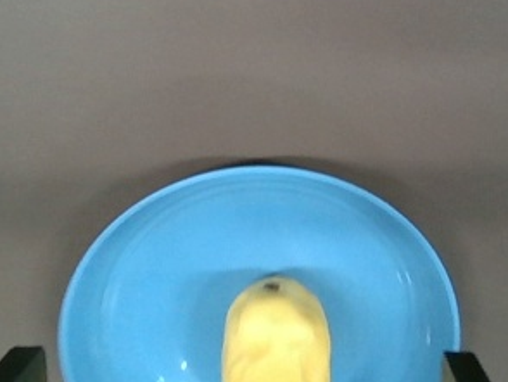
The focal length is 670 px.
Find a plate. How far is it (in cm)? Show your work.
Pixel: (154, 287)
Endpoints: (59, 336), (458, 336)
Size in the image = 458 - 59 = 399 px
Actual size ≈ 19.7 cm
Distance = focal length × actual size / size in the image = 670 × 19.7 / 399 = 33.1 cm
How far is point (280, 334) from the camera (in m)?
0.30
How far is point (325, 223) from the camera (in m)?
0.33
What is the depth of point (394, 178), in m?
0.33
